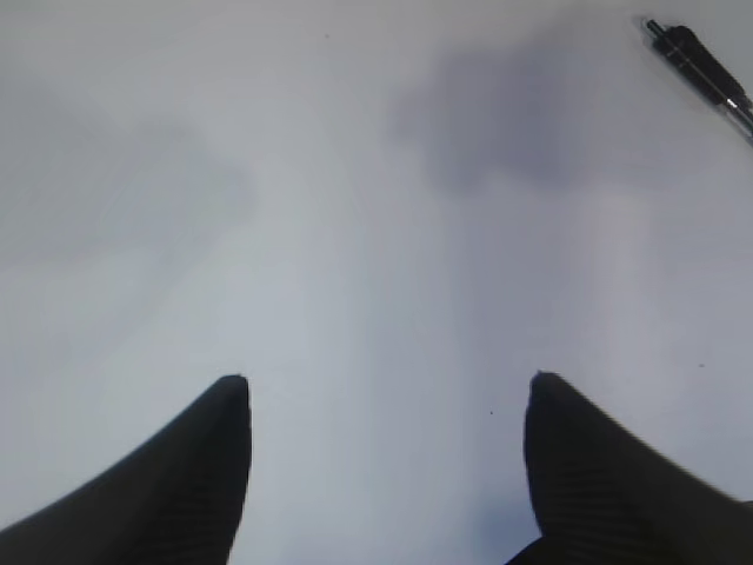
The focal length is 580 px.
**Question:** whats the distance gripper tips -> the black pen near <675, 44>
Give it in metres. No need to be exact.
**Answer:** 0.24 metres

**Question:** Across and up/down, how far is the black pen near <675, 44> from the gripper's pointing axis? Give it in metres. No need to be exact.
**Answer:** 0.14 metres to the right / 0.07 metres up

